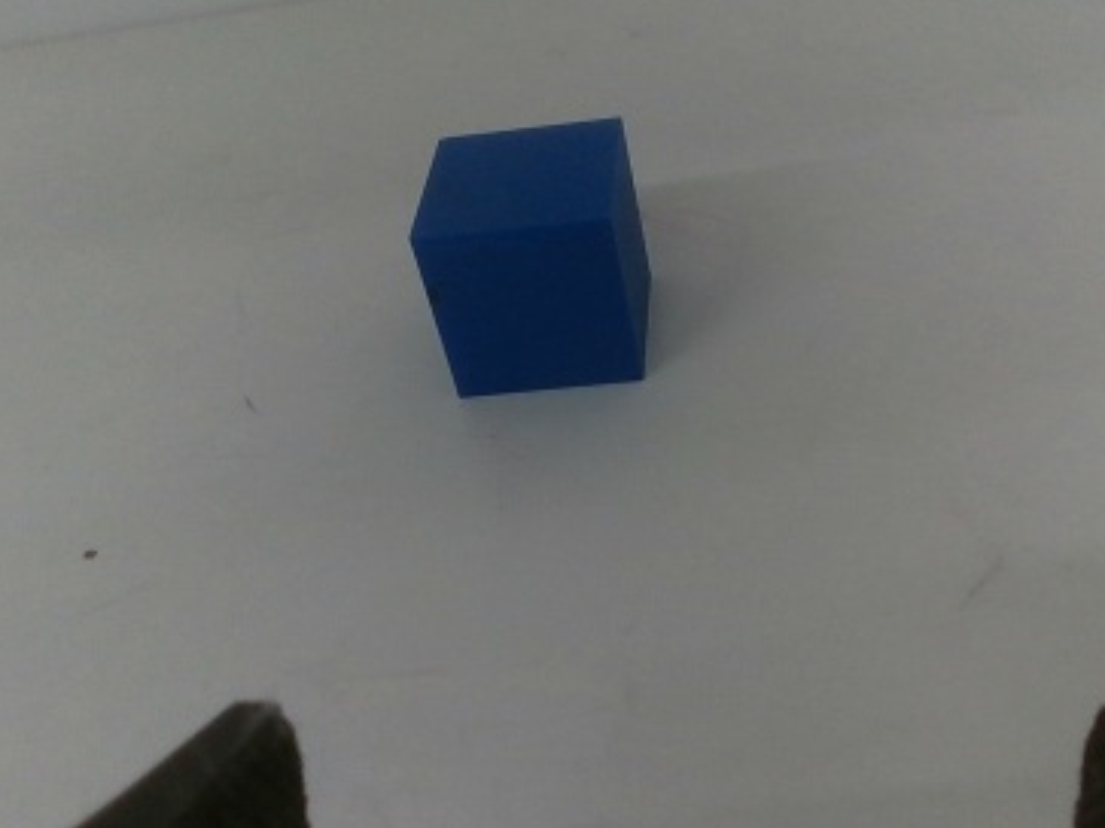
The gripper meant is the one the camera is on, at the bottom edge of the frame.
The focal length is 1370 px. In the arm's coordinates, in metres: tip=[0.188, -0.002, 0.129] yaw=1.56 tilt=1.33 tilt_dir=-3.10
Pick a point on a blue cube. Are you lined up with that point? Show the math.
Blue cube: at (528, 235)
Going straight down, the gripper lands: below the image
Error right in the image ~ -0.038 m
Error up in the image ~ 0.221 m
Image right, in the arm's axes = (cos(yaw), sin(yaw)) = (cos(1.56), sin(1.56)) = (0.011, 1.000)
Image up, in the arm's axes = (-sin(yaw), cos(yaw)) = (-1.000, 0.011)
Move = error right * image right + error up * image up = -0.038 * (0.011, 1.000) + 0.221 * (-1.000, 0.011) = (-0.221, -0.036) m
New position = tip + move = (0.188, -0.002) + (-0.221, -0.036) = (-0.033, -0.038) m
Distance to move = sqrt((-0.221)**2 + (-0.036)**2) = 0.224 m
Lined up (within 0.02 m)? 0.224 >= 0.02, so no
